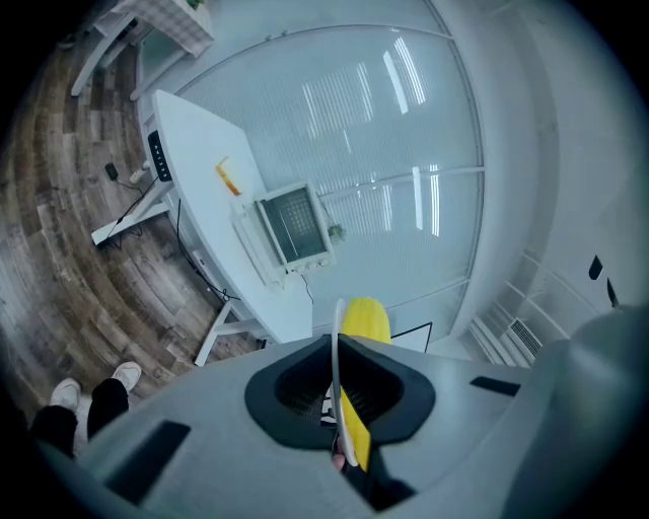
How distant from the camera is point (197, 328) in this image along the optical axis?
84.8 centimetres

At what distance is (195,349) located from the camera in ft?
2.505

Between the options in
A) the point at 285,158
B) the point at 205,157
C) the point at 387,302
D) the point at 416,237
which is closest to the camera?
the point at 205,157

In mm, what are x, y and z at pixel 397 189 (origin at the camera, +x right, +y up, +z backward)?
(445, 455, -875)

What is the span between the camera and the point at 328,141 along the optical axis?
728mm

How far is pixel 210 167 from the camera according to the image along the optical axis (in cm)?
37.4

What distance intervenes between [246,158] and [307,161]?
0.330 meters

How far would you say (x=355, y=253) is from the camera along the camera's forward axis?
3.531ft

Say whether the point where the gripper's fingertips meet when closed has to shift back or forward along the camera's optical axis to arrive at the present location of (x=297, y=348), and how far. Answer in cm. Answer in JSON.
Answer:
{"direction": "back", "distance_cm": 2.8}

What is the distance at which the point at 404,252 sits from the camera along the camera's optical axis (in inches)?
43.14

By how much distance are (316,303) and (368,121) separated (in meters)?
1.344

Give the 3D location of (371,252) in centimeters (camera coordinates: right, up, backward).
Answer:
(32.1, 5.3, -107.9)

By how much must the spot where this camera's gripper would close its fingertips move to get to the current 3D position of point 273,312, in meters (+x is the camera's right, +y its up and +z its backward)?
(-0.214, -0.148, -0.440)

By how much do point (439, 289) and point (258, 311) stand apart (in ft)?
5.231

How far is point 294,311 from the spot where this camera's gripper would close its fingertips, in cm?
70.1

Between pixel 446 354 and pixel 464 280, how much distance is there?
1.287 meters

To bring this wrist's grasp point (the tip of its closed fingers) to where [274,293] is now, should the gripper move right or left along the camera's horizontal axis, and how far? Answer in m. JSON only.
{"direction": "left", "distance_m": 0.228}

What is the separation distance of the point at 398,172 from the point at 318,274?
877mm

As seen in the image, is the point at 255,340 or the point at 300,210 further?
the point at 255,340

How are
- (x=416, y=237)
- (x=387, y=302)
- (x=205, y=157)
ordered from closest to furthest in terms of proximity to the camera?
1. (x=205, y=157)
2. (x=416, y=237)
3. (x=387, y=302)

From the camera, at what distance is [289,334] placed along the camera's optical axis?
614 mm

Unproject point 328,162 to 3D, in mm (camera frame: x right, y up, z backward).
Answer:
(5, 558, -786)

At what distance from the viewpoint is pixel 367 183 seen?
0.852 metres

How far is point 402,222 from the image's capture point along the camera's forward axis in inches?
38.72

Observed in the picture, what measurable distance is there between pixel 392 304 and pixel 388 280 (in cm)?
30.6

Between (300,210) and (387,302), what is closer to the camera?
(300,210)
